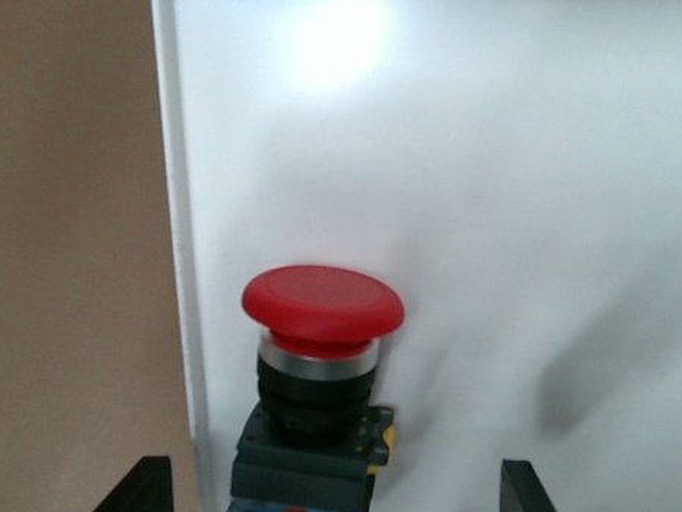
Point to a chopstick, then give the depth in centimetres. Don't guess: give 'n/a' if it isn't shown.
n/a
What's the 3D distance the point at x=595, y=490 to the point at x=438, y=508? Roughly is fine.
Around 6 cm
Distance of the point at x=372, y=116 from the lens? Roughly is fine.
Around 19 cm
Check whether the camera can see a button.
Yes
